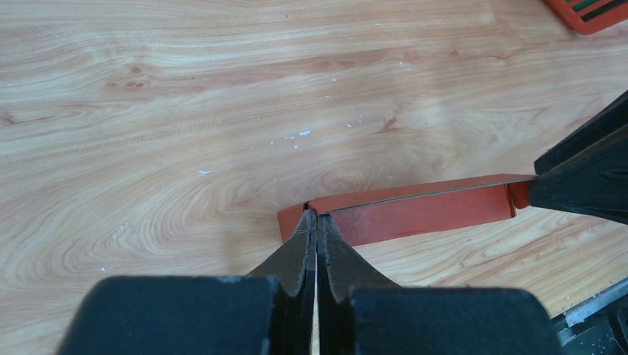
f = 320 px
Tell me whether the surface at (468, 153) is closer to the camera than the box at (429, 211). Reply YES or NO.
NO
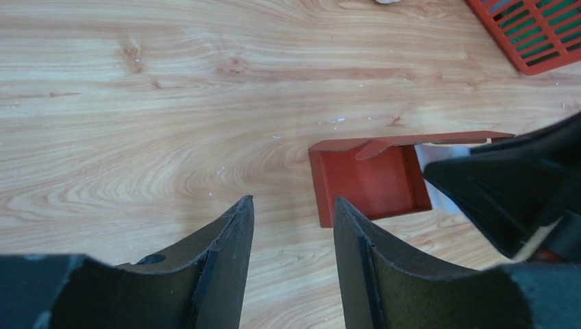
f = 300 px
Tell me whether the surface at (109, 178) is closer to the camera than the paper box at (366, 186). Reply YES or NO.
YES
